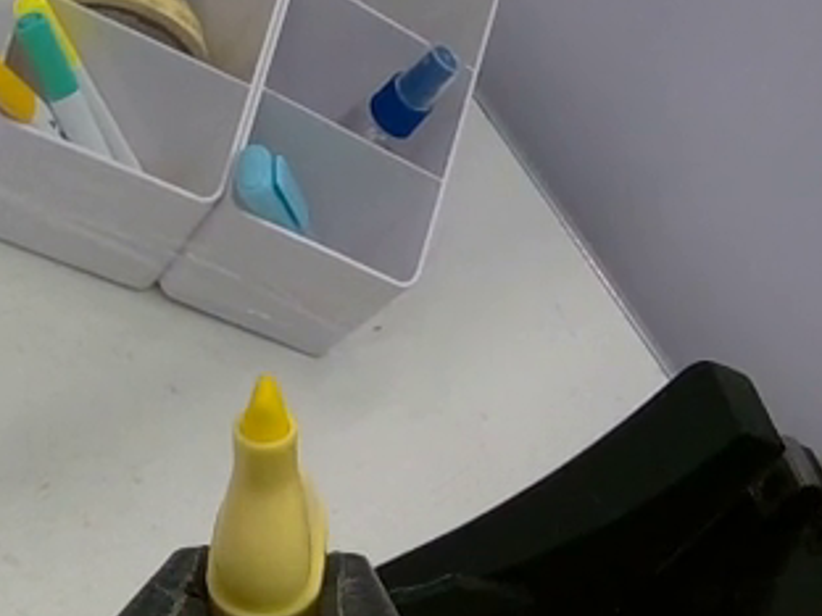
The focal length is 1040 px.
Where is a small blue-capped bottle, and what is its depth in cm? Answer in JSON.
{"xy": [396, 109], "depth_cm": 43.8}
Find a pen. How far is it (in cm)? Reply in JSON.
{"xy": [56, 80], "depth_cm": 38.1}
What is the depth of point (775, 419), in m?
0.66
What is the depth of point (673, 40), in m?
0.62
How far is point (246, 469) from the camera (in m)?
0.12
